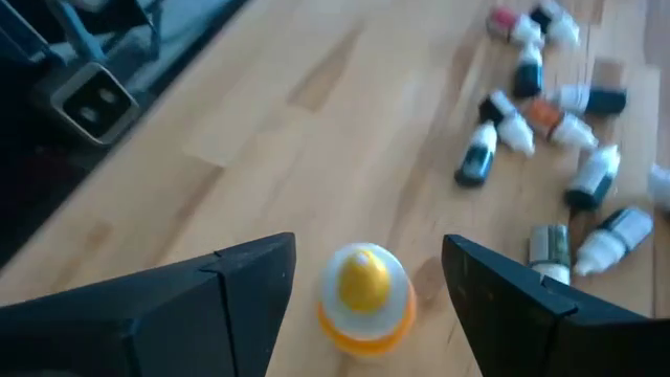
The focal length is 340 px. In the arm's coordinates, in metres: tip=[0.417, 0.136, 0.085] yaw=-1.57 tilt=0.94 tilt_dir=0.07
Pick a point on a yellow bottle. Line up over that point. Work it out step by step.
Yellow bottle: pixel (363, 289)
Spot straight below the gripper: (376, 313)
Error right in the picture ≈ -0.004 m
Error up in the picture ≈ -0.014 m (measured parallel to the ground, though from here the point appears above the landing spot)
Picture right, in the arm's axes = (cos(yaw), sin(yaw)) = (cos(-1.57), sin(-1.57)) = (0.001, -1.000)
Picture up, in the arm's axes = (-sin(yaw), cos(yaw)) = (1.000, 0.001)
Move = error right × picture right + error up × picture up = -0.004 × (0.001, -1.000) + (-0.014) × (1.000, 0.001) = (-0.014, 0.004) m
Goal = tip + move = (0.417, 0.136) + (-0.014, 0.004) = (0.403, 0.140) m
Distance to move = √((-0.014)² + 0.004²) = 0.015 m
Lined up already (within 0.02 m)? 0.015 < 0.02, so yes
